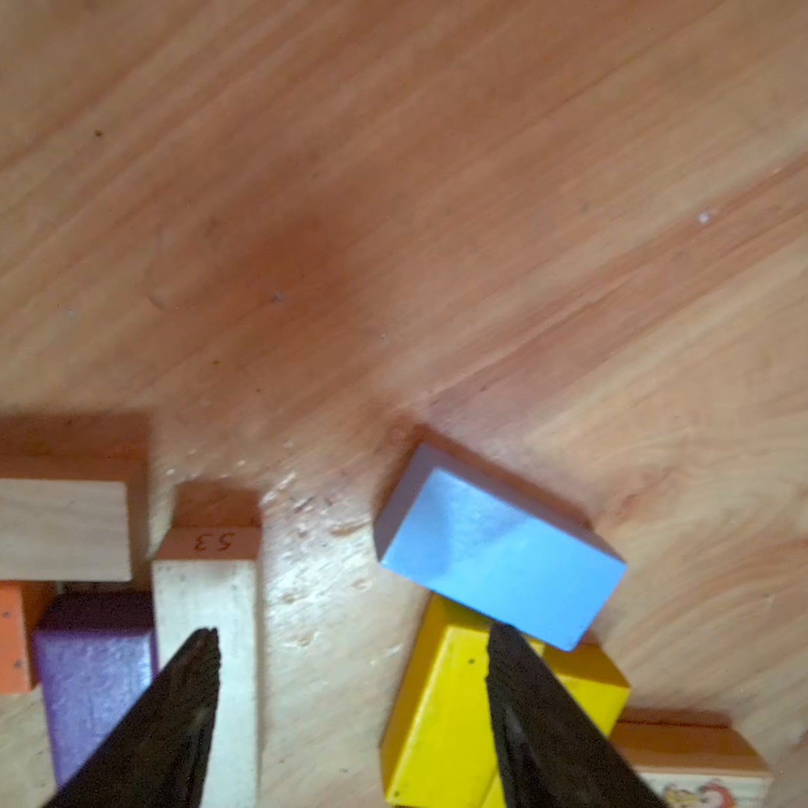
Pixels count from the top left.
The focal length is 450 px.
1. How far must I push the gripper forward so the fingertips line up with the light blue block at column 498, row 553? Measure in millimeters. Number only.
24
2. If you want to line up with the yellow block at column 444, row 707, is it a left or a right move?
right
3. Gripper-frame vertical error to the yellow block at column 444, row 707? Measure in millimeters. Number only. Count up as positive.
-40
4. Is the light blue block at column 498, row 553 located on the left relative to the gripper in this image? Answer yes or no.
No.
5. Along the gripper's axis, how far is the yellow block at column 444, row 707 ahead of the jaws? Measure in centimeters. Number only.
1.3
